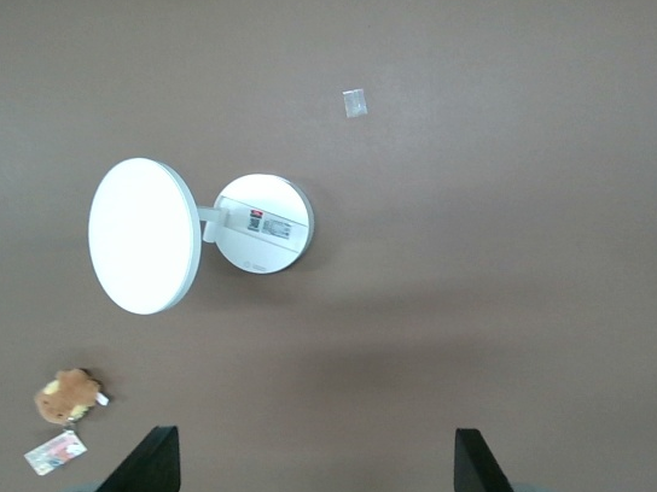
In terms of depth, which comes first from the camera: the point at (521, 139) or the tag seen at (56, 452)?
The point at (521, 139) is closer to the camera.
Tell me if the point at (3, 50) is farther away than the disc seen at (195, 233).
yes
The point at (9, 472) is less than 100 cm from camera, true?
yes
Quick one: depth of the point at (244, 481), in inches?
25.2 in, roughly.
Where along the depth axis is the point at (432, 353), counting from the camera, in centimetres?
Roughly 58.2 cm.
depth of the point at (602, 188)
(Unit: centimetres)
About 53.1 cm from the camera.
